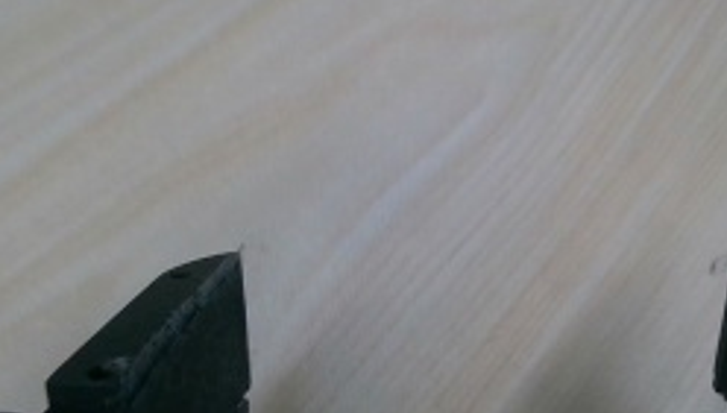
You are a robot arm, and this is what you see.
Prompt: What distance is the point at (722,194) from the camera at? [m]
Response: 0.13

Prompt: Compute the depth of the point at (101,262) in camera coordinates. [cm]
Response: 13

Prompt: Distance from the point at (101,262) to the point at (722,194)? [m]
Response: 0.13

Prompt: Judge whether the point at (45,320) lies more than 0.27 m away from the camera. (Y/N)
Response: N.

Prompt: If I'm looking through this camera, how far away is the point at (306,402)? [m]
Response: 0.11

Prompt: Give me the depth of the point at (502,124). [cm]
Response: 14

